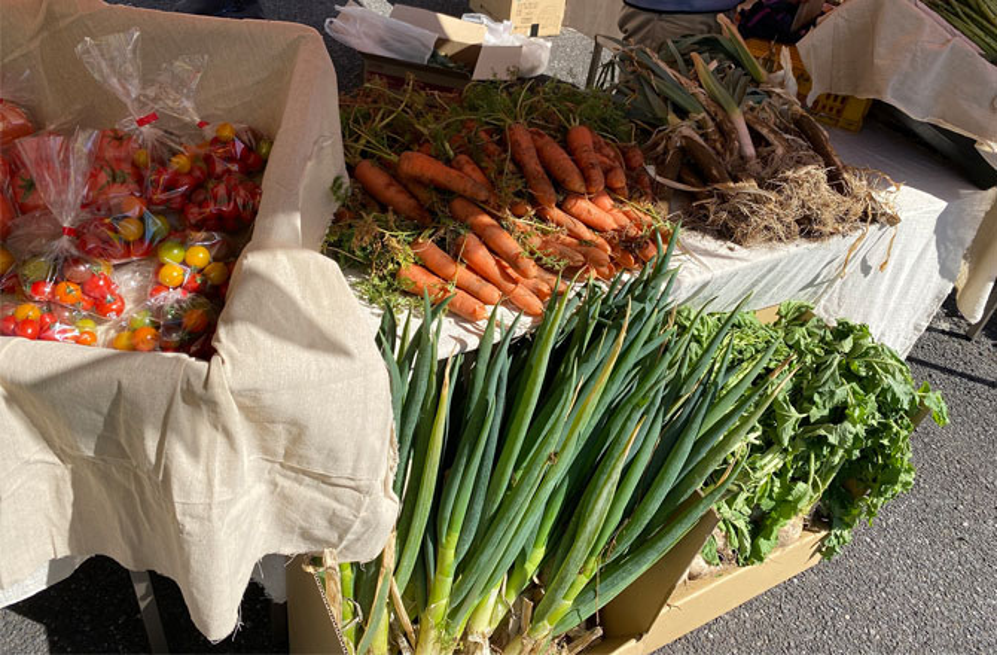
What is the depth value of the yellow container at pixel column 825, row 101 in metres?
2.22 m.

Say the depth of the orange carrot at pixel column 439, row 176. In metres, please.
1.51 m.

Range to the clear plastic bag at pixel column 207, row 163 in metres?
1.42 m.

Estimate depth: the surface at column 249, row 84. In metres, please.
1.47 m.

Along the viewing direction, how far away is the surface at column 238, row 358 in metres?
0.98 m.

